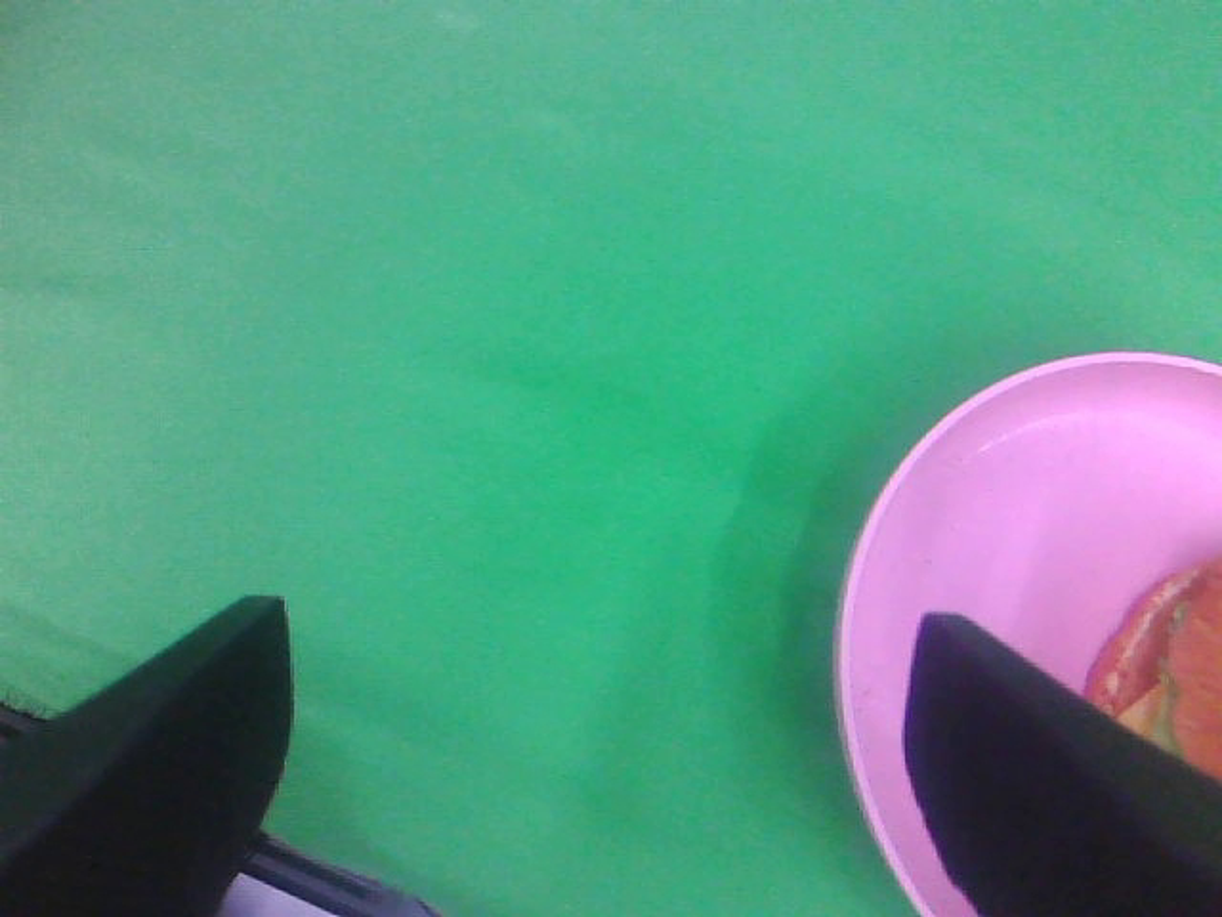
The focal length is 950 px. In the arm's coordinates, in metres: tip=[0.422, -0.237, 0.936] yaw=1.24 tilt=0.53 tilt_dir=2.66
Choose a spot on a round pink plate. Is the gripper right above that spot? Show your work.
Round pink plate: pixel (1062, 488)
Where the gripper would land: (545, 611)
Offset right in the image ≈ 0.170 m
Offset up in the image ≈ 0.040 m
Image right, in the arm's axes = (cos(yaw), sin(yaw)) = (cos(1.24), sin(1.24)) = (0.325, 0.946)
Image up, in the arm's axes = (-sin(yaw), cos(yaw)) = (-0.946, 0.325)
Move = offset right × image right + offset up × image up = 0.170 × (0.325, 0.946) + 0.040 × (-0.946, 0.325) = (0.017, 0.174) m
New position = tip + move = (0.422, -0.237) + (0.017, 0.174) = (0.439, -0.063) m
Length of the move = √(0.017² + 0.174²) = 0.175 m
Lined up (within 0.02 m)? 0.175 ≥ 0.02, so no
